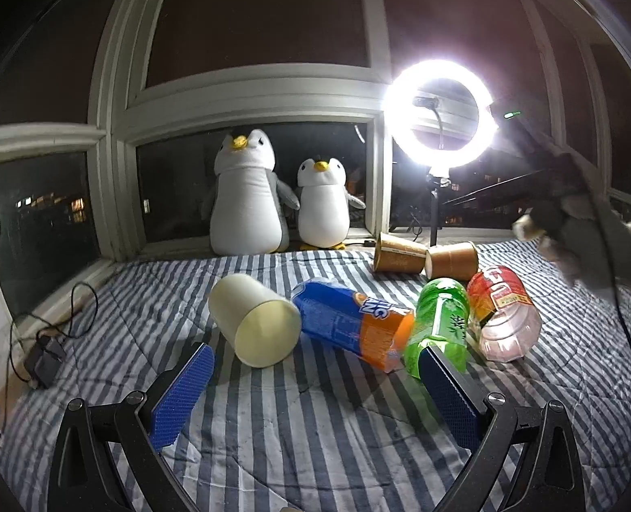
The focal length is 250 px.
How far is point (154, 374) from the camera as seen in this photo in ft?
0.645

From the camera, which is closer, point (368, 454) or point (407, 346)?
point (368, 454)

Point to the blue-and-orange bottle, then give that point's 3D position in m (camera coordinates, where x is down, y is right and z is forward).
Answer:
[351,323], at (0.060, 0.032, 0.215)

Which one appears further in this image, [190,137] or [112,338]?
[190,137]

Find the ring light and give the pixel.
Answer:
(439, 115)

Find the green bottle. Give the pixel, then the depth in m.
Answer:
[437,326], 0.191 m

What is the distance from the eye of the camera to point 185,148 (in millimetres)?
539

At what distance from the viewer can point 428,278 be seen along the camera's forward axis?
1.299 ft

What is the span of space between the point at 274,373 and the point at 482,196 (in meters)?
0.261

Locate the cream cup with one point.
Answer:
(255, 321)

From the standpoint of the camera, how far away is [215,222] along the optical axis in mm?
490

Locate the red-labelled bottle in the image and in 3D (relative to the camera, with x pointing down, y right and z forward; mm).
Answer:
(503, 319), at (61, 193, 196)

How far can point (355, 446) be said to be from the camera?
14.1cm

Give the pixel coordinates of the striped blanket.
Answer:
(298, 432)

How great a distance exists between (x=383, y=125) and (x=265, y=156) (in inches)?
11.36

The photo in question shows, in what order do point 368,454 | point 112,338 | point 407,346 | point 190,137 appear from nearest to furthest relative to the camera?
point 368,454, point 407,346, point 112,338, point 190,137

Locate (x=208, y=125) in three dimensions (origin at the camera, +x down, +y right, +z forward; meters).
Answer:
(-0.321, -0.258, 0.509)

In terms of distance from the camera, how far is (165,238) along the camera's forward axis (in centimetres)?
61.6

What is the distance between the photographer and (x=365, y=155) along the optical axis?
602 mm

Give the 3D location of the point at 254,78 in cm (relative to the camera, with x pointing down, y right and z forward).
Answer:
(-40.7, -13.8, 45.2)

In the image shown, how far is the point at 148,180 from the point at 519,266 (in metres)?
0.960

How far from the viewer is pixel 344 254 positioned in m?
0.485

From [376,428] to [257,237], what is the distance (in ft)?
1.349
